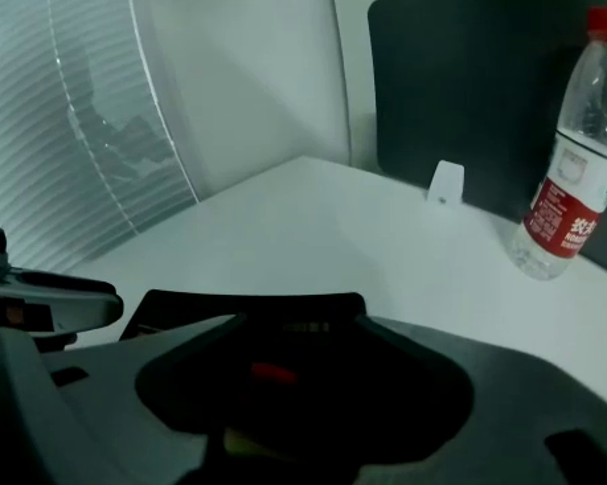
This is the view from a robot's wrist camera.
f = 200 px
Query: How far off is the point at (447,181) from whoever took this picture?
Result: Roughly 8.1 inches.
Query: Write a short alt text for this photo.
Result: Gripper camera view of a white desk
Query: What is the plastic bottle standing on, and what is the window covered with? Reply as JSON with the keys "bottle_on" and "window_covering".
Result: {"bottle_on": "white table", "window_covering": "blinds"}
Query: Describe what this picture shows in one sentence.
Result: A dark gripper is seen in front of a white table with a clear plastic bottle on the right, a dark panel behind it, and window blinds on the left.
